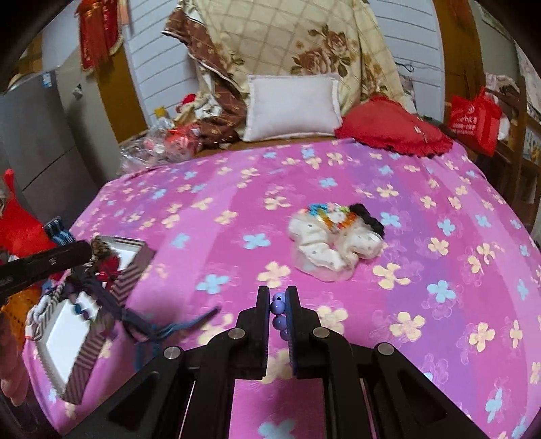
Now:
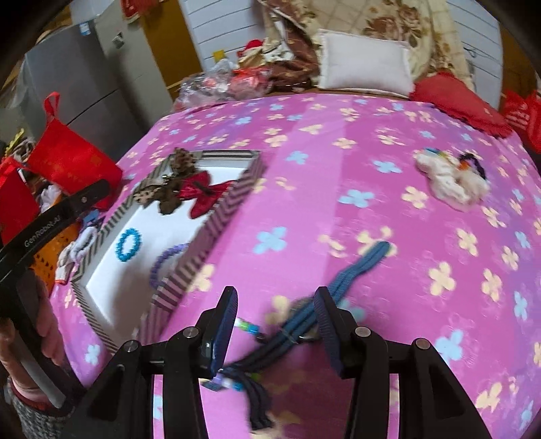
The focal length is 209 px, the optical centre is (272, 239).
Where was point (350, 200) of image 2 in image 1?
[205, 286]
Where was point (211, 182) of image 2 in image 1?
[118, 267]
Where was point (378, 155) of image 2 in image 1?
[252, 228]
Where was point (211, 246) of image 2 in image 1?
[112, 324]
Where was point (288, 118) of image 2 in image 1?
[192, 189]
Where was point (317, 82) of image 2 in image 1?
[243, 134]
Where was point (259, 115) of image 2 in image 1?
[173, 186]
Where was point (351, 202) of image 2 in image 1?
[206, 288]
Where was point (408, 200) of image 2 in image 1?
[263, 280]
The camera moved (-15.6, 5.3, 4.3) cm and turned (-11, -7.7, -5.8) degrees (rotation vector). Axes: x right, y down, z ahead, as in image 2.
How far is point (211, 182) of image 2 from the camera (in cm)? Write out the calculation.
Match in image 1: (118, 267)
Lens distortion: too large to triangulate
Depth by eye ≈ 32.5 cm
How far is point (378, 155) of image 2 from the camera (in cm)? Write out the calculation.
Match in image 1: (252, 228)
Lens distortion: too large to triangulate
Depth by eye ≈ 29.2 cm
